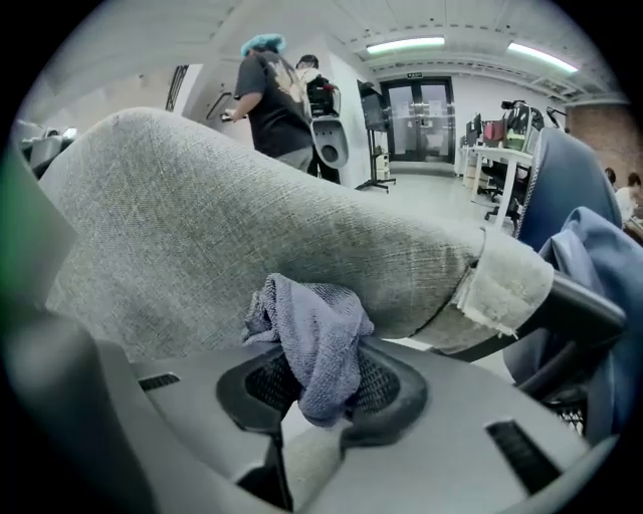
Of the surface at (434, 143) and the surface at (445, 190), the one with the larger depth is the surface at (434, 143).
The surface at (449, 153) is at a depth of 9.2 ft.
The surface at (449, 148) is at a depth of 9.0 ft.
